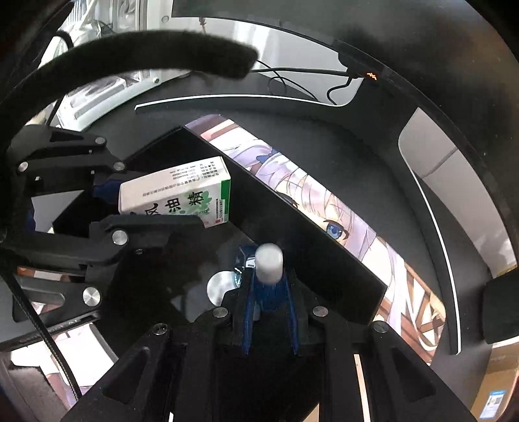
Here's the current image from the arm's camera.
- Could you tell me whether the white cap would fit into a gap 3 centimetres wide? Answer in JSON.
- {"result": true}
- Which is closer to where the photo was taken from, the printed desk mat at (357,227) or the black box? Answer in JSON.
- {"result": "black box"}
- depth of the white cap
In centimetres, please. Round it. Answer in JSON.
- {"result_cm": 10}
